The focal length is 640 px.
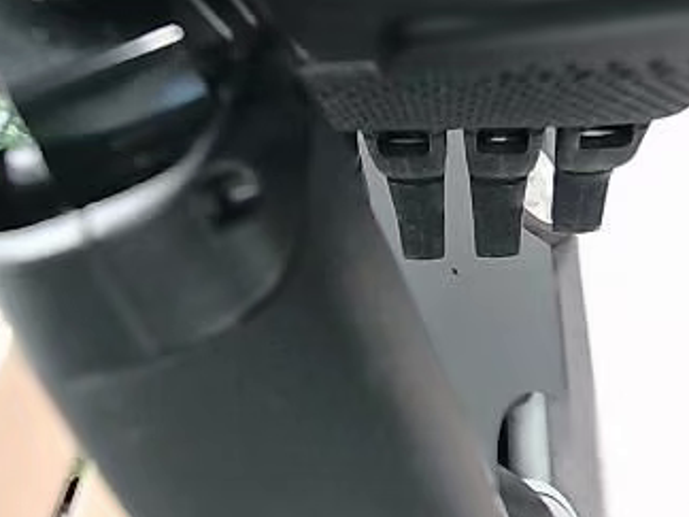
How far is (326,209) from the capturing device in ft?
0.209

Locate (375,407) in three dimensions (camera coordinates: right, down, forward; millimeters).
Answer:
(3, 16, 67)

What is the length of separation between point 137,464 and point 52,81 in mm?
35

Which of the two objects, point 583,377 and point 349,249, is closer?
point 349,249

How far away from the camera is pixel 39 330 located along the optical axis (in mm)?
58

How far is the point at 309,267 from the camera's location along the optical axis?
0.201 ft

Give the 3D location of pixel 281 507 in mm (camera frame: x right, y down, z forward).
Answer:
(-7, 26, 66)

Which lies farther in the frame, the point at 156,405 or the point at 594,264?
the point at 594,264

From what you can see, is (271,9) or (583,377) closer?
(271,9)

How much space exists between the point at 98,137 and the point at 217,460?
0.103 feet

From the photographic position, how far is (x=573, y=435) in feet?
2.161

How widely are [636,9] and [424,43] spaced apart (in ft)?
0.060

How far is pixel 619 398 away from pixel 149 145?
2.253ft

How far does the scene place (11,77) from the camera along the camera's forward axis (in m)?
0.055

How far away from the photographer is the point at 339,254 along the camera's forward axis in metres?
0.064

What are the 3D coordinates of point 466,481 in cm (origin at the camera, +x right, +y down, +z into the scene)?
(1.6, 2.9, 8.0)

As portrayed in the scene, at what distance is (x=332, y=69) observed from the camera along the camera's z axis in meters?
0.066

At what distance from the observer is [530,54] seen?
0.197 ft

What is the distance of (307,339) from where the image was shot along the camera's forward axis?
0.204ft
